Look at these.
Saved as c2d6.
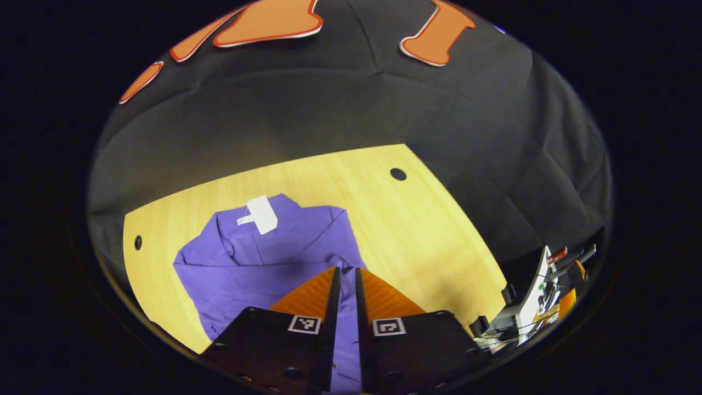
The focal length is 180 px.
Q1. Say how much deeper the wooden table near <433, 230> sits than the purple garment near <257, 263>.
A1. 117 mm

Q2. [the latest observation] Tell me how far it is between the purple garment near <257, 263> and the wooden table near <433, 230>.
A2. 410 mm

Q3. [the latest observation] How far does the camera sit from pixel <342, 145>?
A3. 498 mm

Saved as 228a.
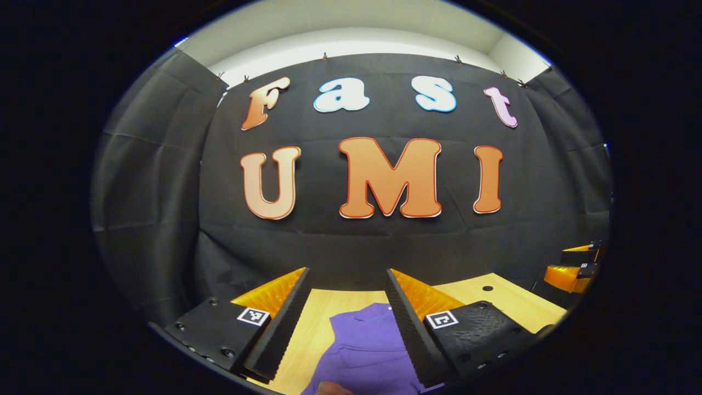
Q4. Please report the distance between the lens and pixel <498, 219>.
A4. 523 mm

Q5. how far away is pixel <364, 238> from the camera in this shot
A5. 651 mm

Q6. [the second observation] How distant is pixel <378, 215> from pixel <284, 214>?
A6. 372 mm

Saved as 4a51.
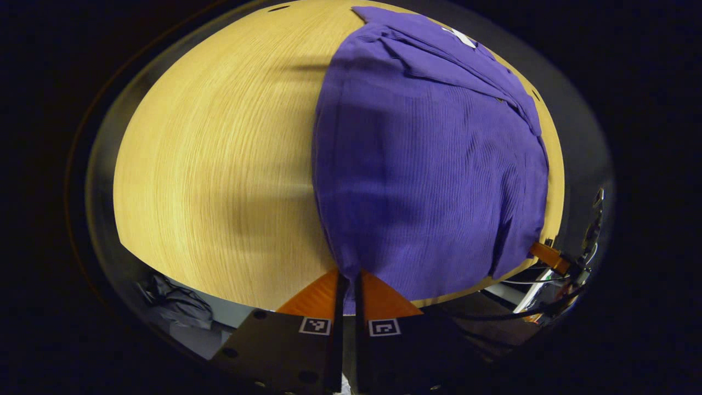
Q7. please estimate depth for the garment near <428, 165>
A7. 128 mm

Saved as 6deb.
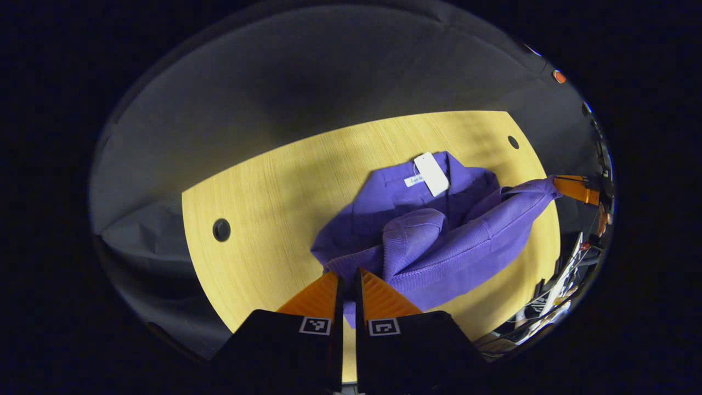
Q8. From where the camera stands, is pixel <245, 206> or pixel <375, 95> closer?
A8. pixel <375, 95>

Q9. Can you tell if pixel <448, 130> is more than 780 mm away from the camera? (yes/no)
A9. no

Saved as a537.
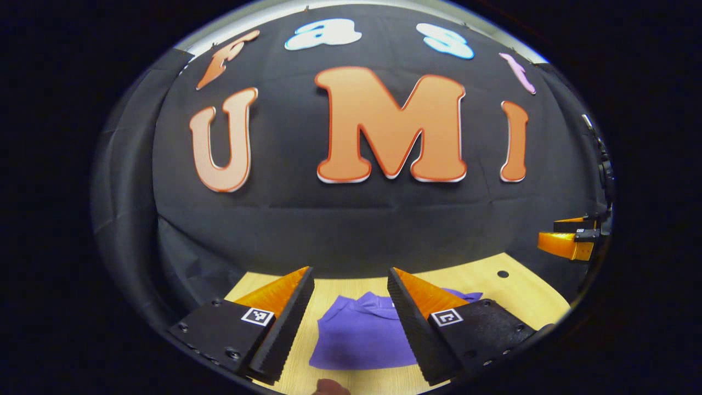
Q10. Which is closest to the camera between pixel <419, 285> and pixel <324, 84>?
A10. pixel <419, 285>

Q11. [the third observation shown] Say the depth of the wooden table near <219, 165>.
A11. 117 mm

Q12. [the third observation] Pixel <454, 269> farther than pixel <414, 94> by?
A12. 27 mm

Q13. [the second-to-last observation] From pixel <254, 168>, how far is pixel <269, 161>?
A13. 41 mm

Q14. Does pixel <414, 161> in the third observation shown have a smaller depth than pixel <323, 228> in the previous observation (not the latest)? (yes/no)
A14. yes

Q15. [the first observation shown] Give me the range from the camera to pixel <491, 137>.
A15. 407 mm

